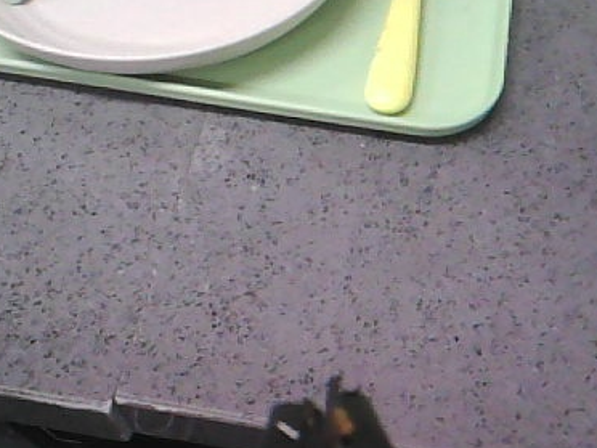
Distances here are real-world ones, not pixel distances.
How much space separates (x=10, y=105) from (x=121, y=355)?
0.145 metres

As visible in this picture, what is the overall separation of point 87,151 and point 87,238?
4.7 cm

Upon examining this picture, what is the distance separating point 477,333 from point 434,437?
0.047m

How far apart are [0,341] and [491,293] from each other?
198 millimetres

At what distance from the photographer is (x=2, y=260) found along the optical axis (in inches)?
13.17

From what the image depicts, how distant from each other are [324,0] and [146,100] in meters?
0.108

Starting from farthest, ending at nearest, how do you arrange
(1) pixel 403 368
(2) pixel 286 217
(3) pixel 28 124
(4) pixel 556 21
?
(4) pixel 556 21, (3) pixel 28 124, (2) pixel 286 217, (1) pixel 403 368

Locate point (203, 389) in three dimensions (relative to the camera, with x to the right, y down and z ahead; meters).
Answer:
(-0.037, 0.064, 0.303)

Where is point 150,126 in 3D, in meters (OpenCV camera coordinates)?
(-0.070, -0.046, 0.373)

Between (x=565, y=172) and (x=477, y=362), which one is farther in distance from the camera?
(x=565, y=172)

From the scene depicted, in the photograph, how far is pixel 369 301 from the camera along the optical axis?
0.322 meters

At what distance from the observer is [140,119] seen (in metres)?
0.375

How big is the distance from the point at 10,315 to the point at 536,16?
290 mm

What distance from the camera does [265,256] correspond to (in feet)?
1.096

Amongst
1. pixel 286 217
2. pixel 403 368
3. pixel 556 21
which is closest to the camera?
pixel 403 368

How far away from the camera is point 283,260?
0.333 metres

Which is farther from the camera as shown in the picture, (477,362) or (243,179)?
(243,179)

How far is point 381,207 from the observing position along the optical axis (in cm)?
34.6

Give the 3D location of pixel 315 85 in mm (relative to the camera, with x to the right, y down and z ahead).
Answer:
(8, -66, 382)

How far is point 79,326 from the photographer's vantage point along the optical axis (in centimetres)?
31.8

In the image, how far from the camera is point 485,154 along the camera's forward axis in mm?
360

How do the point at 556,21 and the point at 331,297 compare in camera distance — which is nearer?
the point at 331,297

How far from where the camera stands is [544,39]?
15.67 inches
